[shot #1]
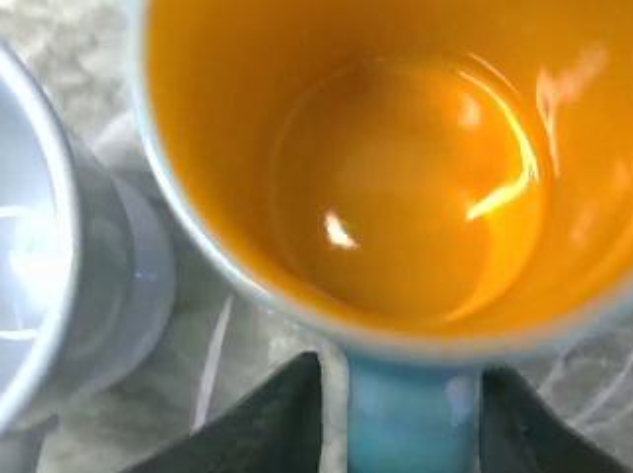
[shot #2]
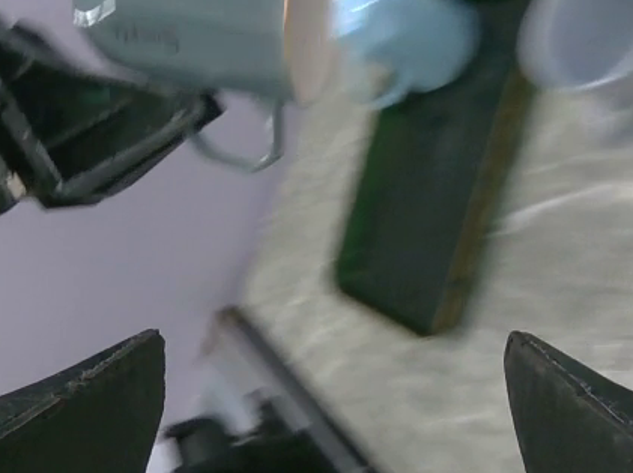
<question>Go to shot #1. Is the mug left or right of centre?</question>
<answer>Right.</answer>
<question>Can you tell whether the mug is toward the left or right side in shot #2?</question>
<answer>Left.</answer>
